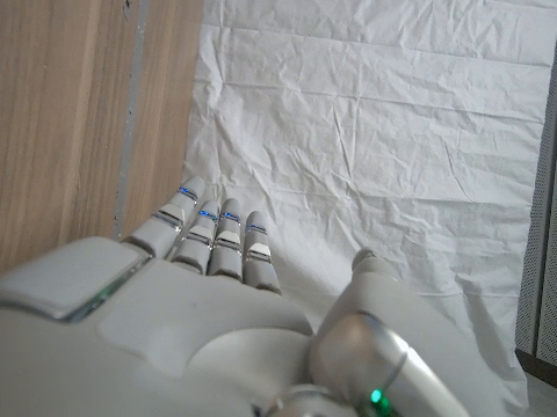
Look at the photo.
(1) How far into the scene is the spot at pixel column 501, row 328, counting from the camera (mm)? Leave out the unit.
Solution: 637
(2) How much distance separates the camera from the spot at pixel column 419, row 122 (mm)? Leave out the unit.
Solution: 606
(3) Tell me if the spot at pixel column 543, row 219 is nearer to the camera than 900 millimetres.
Solution: No.
(4) How far back from the lens is the spot at pixel column 436, row 264 (mm)? Leave out the unit.
Solution: 617
